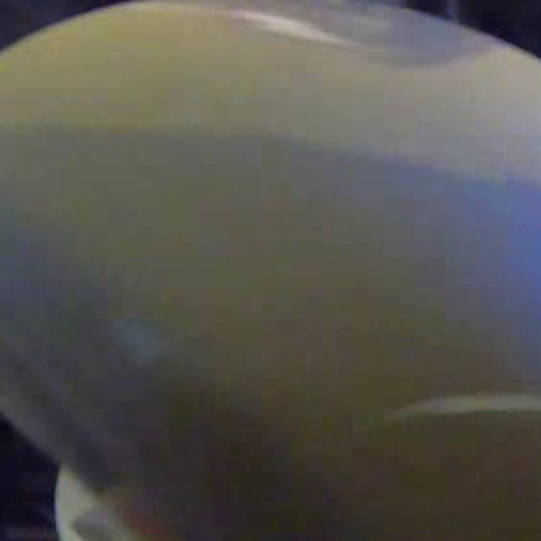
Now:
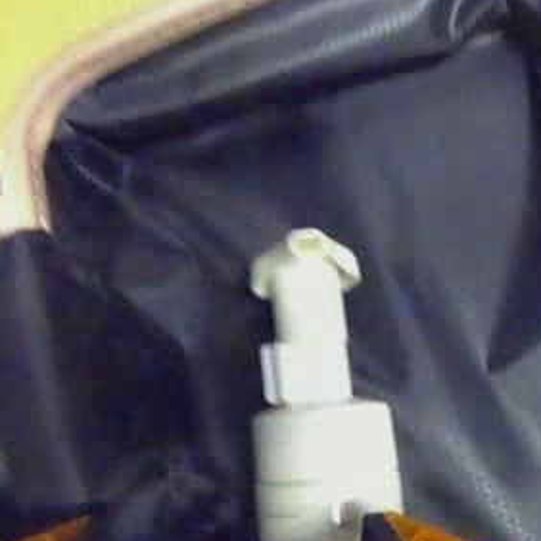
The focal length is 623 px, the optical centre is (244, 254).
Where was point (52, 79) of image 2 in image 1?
out of view
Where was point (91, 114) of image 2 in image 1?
out of view
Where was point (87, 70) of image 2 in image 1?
out of view
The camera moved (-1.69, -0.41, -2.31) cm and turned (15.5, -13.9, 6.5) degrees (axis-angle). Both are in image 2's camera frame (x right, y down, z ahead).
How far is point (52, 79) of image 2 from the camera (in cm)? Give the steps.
Match in image 1: out of view, so can't triangulate
Depth by eye ~ 21.9 cm
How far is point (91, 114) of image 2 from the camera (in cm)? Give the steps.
Match in image 1: out of view, so can't triangulate
Depth by eye ~ 22.5 cm
